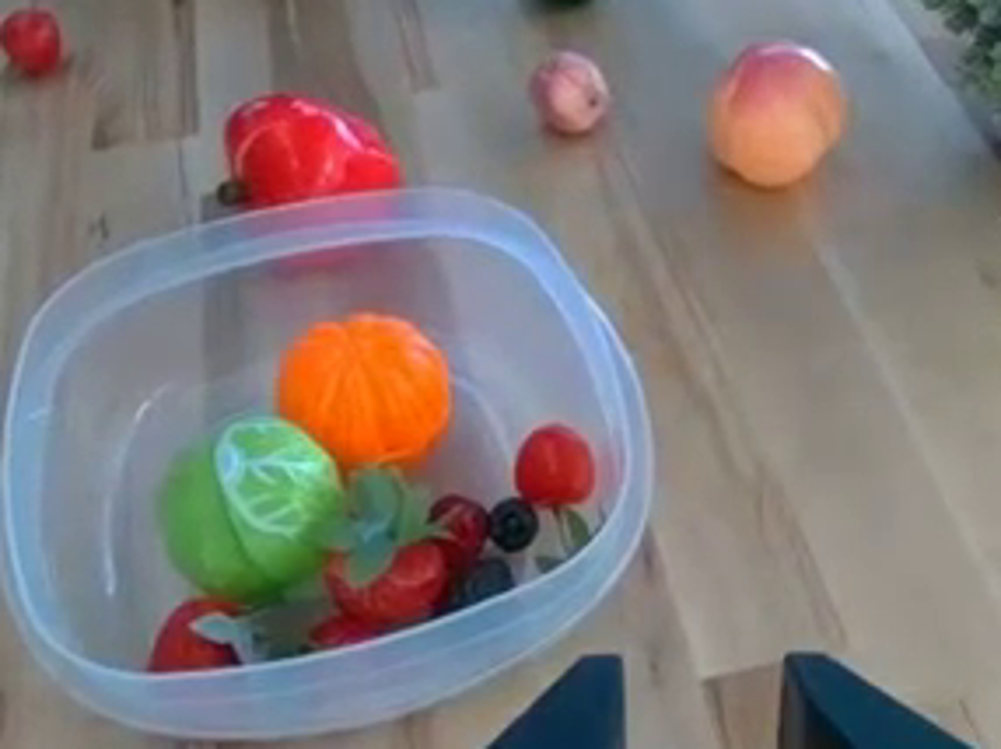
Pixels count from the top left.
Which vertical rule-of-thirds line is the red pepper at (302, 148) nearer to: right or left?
left
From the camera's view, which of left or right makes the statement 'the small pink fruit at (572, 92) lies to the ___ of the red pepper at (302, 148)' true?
right
